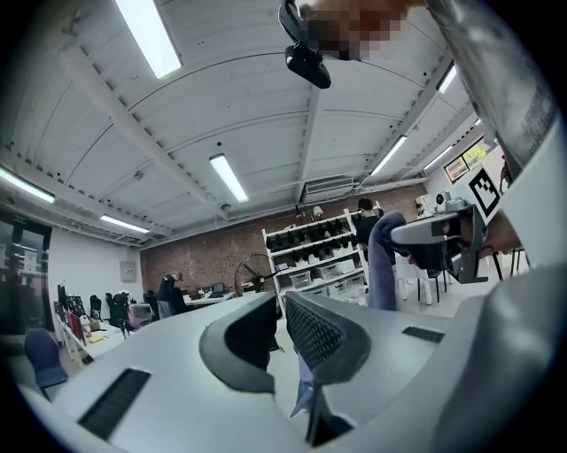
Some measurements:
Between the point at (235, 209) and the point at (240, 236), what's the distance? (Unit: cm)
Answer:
80.8 cm
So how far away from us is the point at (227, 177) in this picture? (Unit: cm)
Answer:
178.8 cm
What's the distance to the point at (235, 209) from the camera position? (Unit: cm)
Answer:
366.8 cm
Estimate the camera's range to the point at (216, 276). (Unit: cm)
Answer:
326.6 cm
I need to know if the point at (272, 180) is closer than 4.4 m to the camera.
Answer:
yep
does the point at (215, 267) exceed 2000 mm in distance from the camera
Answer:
yep
